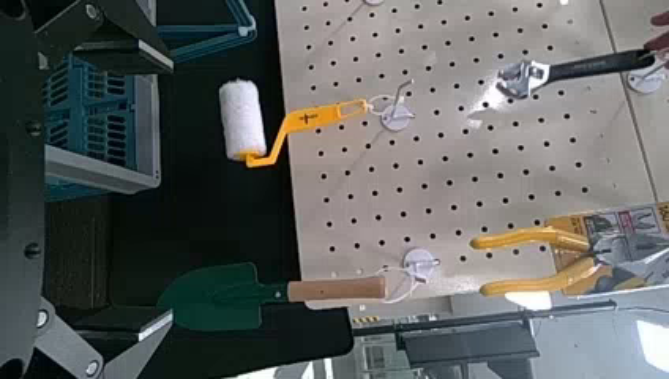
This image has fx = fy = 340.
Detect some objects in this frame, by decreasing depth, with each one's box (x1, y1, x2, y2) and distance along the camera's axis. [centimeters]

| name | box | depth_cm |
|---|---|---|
| white pegboard | [276, 0, 653, 297] | 39.6 |
| yellow paint roller | [219, 81, 368, 167] | 36.3 |
| blue plastic crate | [43, 57, 137, 201] | 34.8 |
| yellow-handled pliers | [470, 227, 598, 297] | 28.6 |

